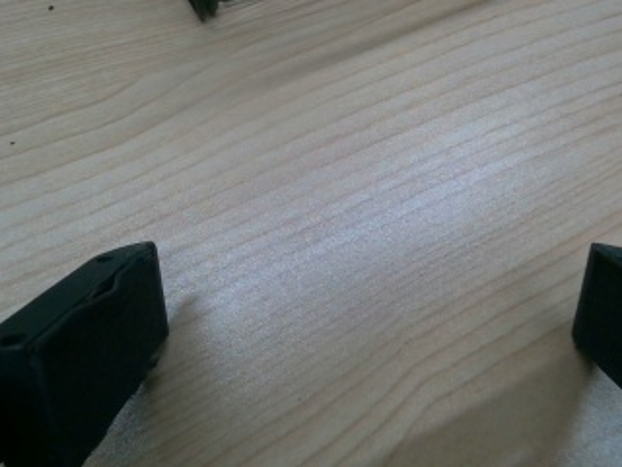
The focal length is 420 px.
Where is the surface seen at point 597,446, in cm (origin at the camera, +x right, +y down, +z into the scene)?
(6.0, 4.4, 8.5)

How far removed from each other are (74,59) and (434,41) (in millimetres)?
118

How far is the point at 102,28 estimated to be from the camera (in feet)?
0.477

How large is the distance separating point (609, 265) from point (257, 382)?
0.073 m

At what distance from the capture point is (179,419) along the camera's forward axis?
90mm

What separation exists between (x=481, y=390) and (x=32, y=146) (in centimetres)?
13.5

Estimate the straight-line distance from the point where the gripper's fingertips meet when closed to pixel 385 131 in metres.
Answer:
0.039

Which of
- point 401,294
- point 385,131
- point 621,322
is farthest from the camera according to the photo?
point 385,131

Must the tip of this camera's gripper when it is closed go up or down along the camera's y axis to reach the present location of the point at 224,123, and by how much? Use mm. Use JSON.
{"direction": "up", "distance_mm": 40}

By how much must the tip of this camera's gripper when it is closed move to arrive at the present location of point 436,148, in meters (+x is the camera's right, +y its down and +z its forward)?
(0.022, -0.032, 0.006)

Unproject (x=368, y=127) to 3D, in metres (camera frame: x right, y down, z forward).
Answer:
(0.017, -0.031, 0.123)

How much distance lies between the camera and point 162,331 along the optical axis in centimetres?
9.5

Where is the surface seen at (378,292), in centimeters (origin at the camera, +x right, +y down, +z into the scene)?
(1.6, 1.4, 10.1)

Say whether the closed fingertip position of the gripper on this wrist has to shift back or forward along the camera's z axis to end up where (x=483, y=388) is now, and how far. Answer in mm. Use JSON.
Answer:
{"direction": "back", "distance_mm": 23}

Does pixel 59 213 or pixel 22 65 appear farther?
pixel 22 65

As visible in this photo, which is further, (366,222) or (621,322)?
(366,222)

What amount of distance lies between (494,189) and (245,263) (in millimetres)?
69

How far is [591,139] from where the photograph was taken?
4.68 inches

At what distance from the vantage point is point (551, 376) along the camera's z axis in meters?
0.091

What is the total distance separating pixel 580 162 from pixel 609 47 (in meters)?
0.052

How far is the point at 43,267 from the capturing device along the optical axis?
10.7cm

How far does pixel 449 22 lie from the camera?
142 millimetres

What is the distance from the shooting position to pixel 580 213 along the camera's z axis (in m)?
0.109

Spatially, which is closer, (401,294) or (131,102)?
(401,294)

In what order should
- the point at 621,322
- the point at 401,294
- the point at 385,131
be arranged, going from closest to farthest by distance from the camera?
the point at 621,322
the point at 401,294
the point at 385,131

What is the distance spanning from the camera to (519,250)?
0.105 m
